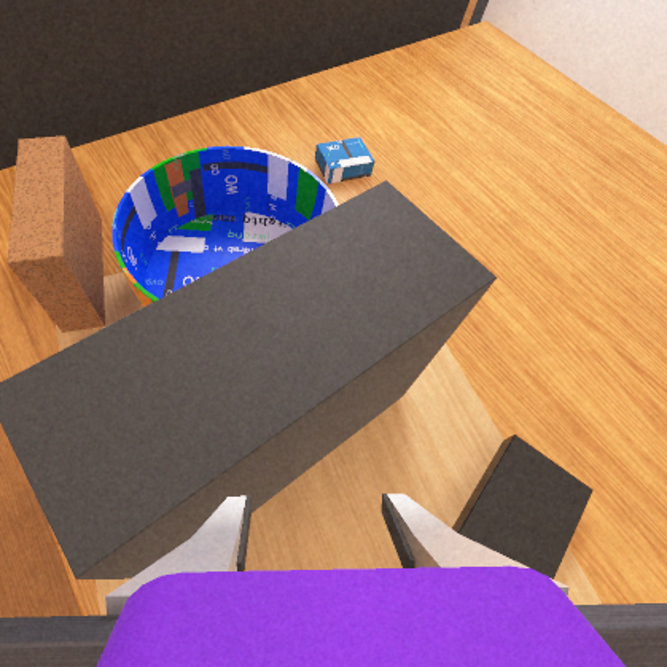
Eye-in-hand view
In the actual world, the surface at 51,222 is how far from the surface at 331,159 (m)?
0.332
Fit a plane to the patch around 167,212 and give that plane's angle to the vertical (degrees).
7
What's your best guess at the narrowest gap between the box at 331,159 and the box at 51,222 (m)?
0.274
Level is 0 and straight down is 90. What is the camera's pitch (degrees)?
59
